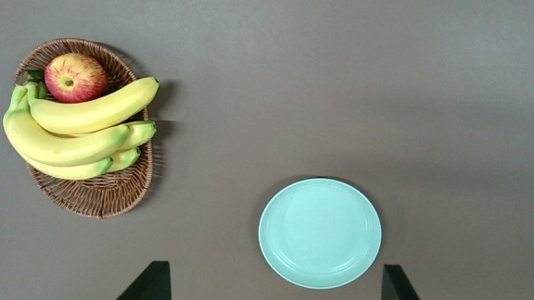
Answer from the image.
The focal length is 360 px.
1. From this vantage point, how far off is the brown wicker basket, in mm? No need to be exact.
594
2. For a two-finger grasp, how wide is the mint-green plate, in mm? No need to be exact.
199
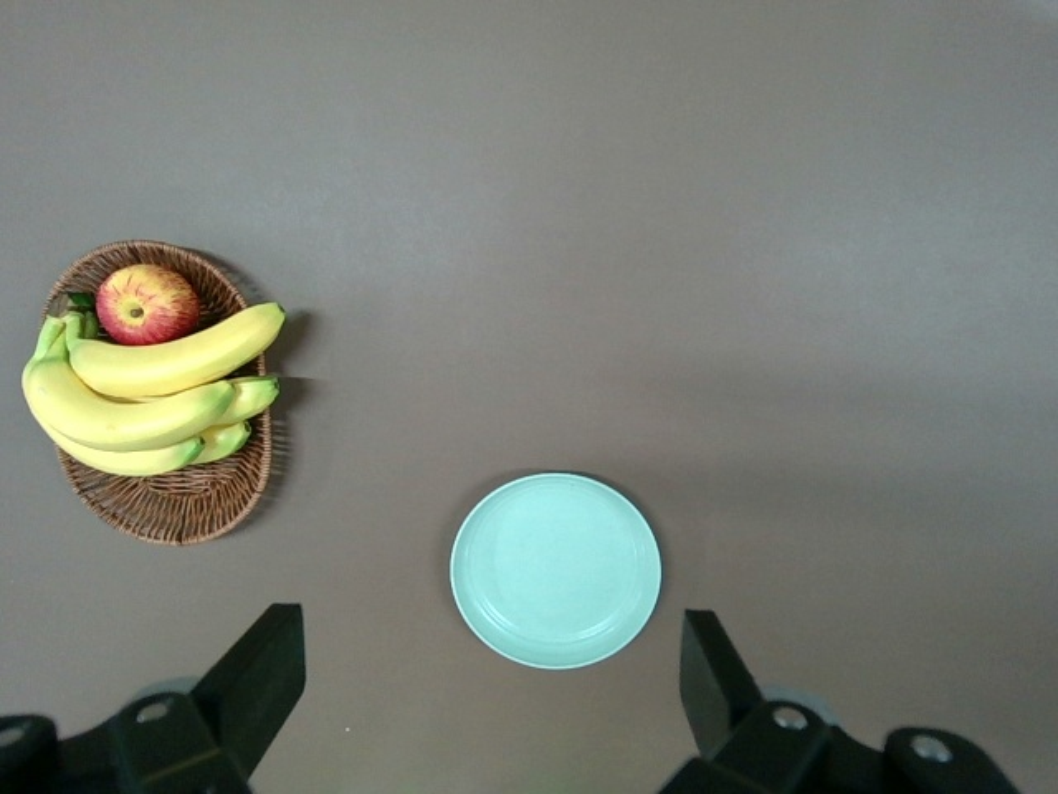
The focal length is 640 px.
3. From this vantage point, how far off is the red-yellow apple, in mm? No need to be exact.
530
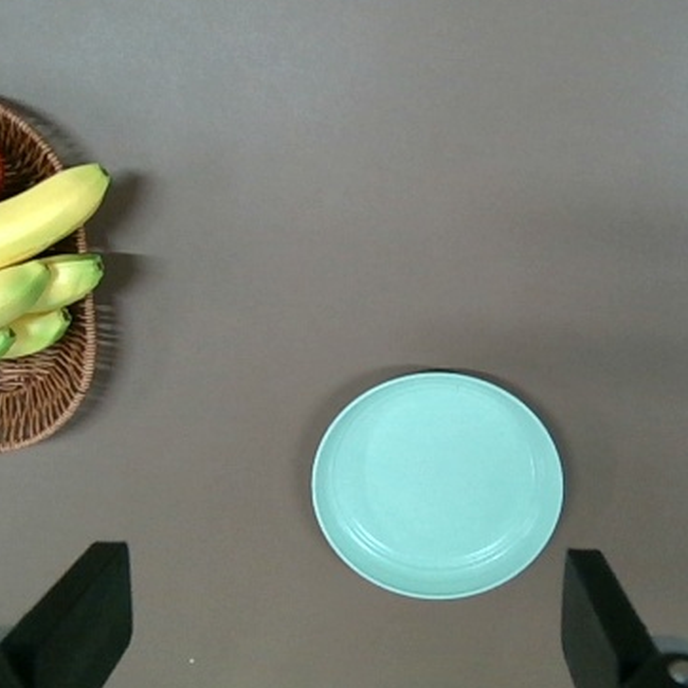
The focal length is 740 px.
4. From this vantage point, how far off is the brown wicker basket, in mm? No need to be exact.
593
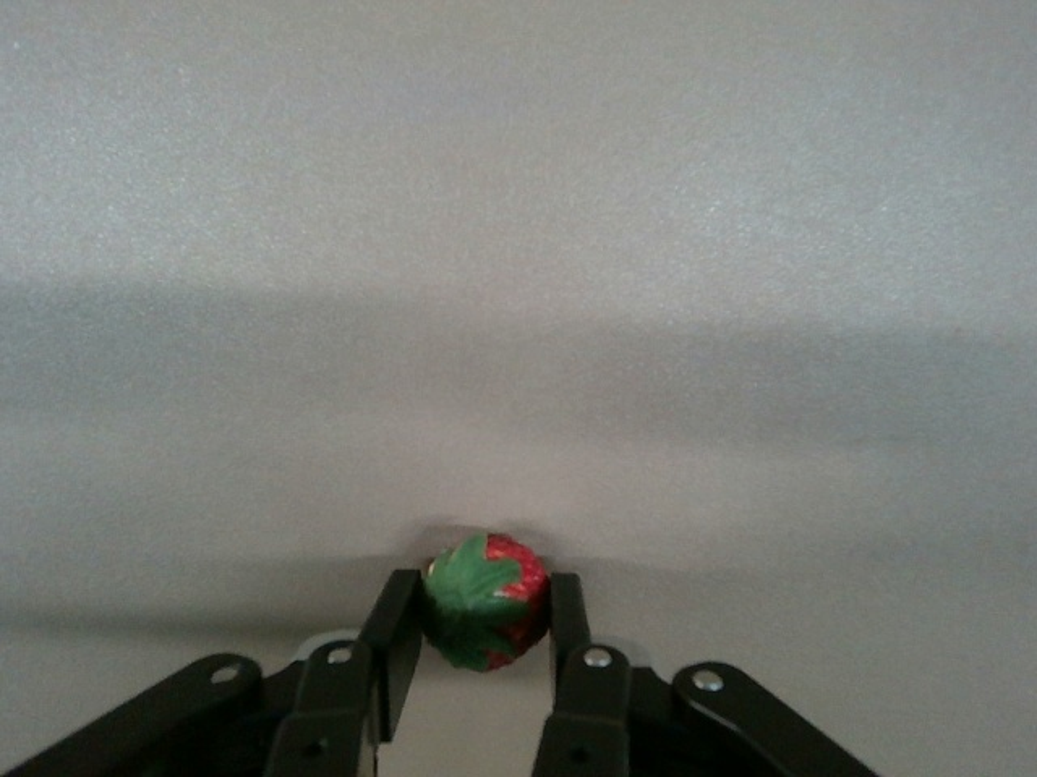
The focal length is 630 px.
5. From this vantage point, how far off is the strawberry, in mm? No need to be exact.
145
